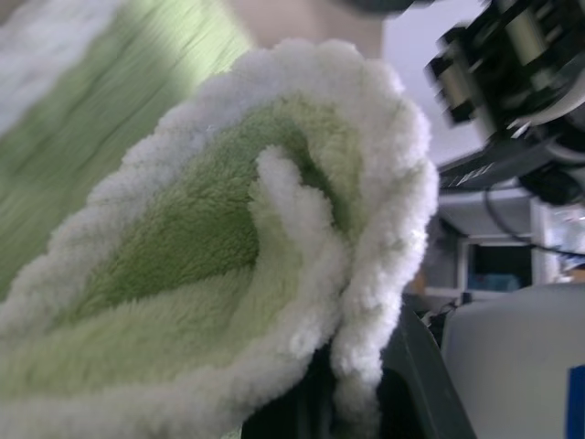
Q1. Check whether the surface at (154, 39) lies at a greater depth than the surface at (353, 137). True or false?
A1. True

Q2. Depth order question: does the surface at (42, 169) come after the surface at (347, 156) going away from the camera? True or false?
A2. True

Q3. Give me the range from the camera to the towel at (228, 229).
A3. 0.078 m

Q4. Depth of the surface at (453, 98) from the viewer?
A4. 0.167 m

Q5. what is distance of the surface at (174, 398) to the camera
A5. 0.068 m

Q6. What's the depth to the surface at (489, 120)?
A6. 0.159 m

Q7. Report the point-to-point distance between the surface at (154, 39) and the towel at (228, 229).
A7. 0.094 m

